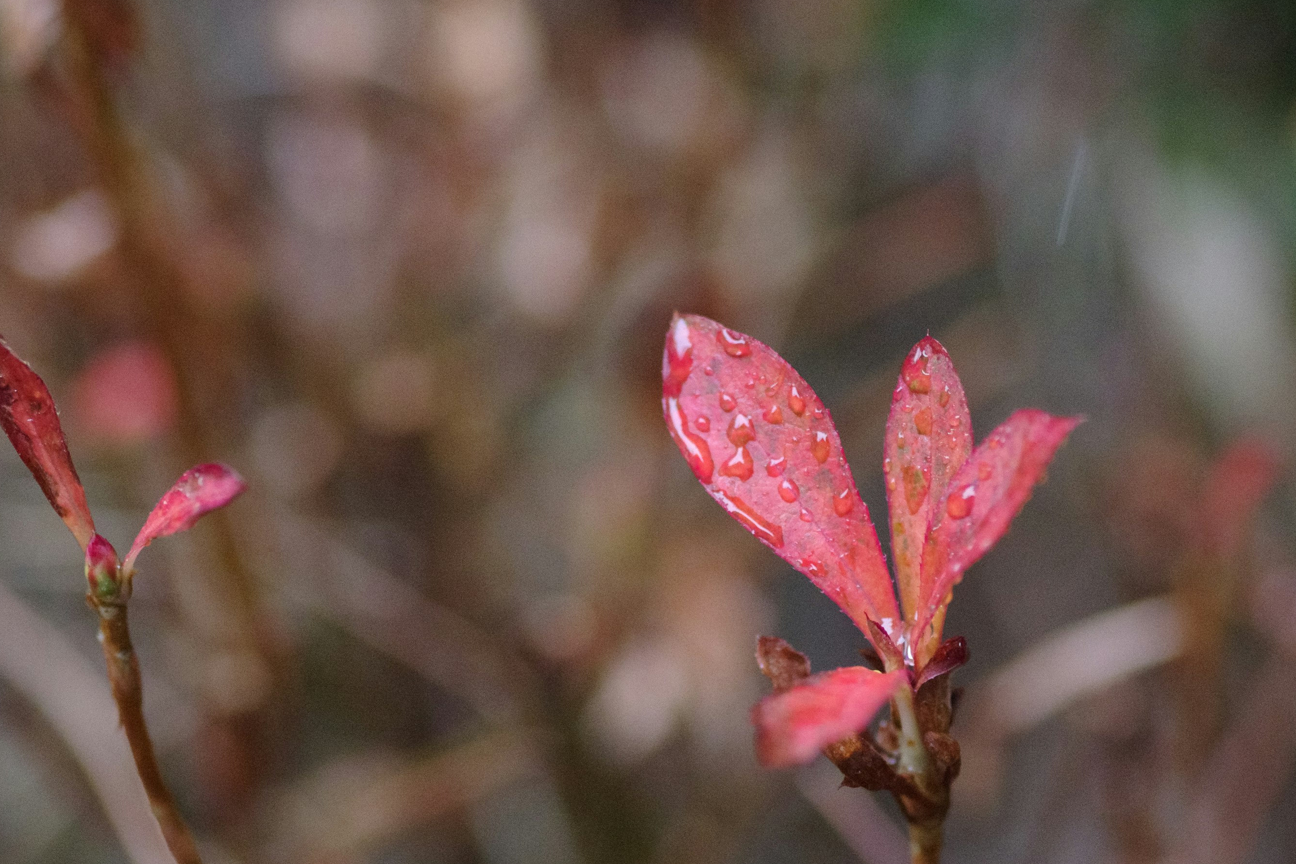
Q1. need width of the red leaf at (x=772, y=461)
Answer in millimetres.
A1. approximately 10mm

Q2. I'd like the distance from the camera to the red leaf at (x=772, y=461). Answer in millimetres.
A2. approximately 146mm

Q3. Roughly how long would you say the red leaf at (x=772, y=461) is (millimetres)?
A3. approximately 28mm

